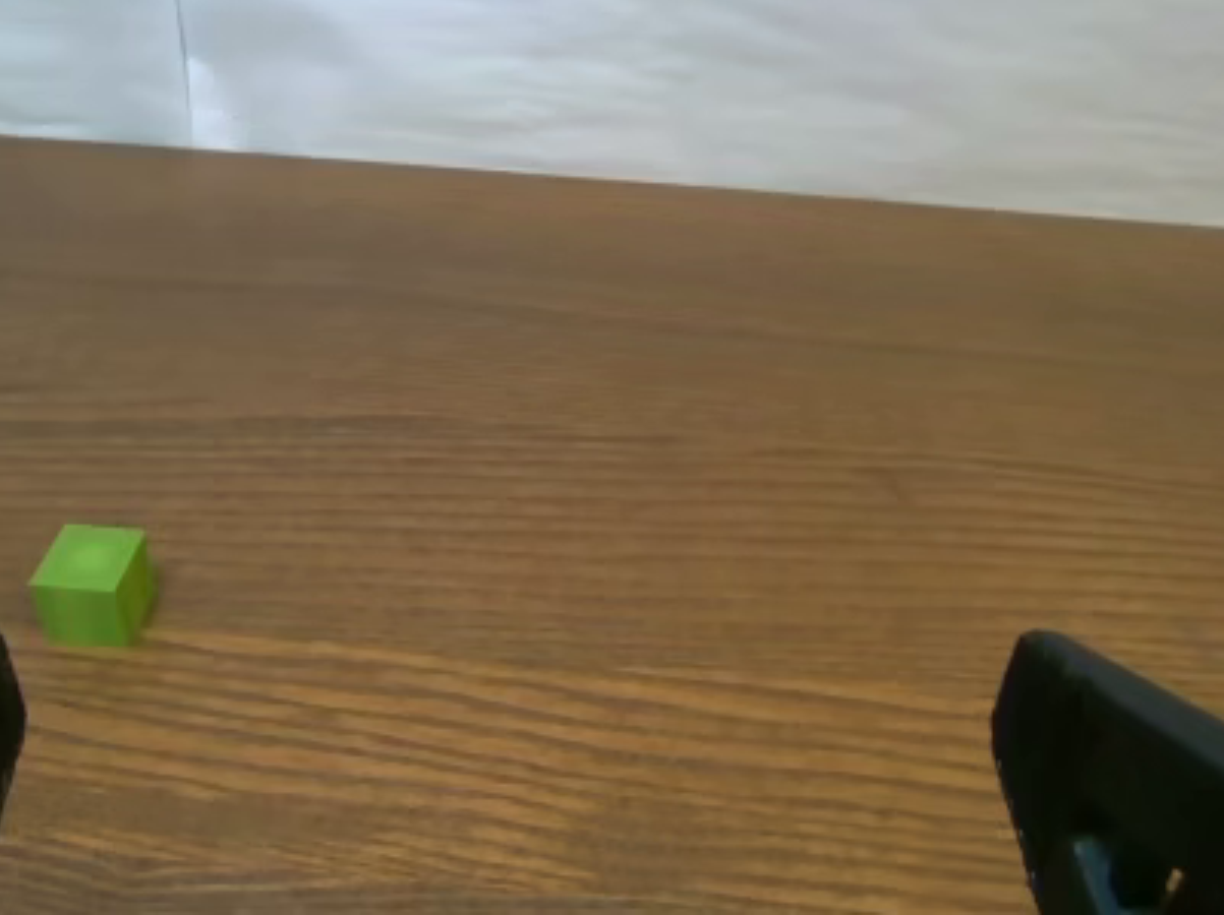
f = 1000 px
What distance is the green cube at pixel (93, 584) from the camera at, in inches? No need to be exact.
The camera is 12 in from the green cube at pixel (93, 584).
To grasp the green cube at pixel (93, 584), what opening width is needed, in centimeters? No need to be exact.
Probably around 4 cm.
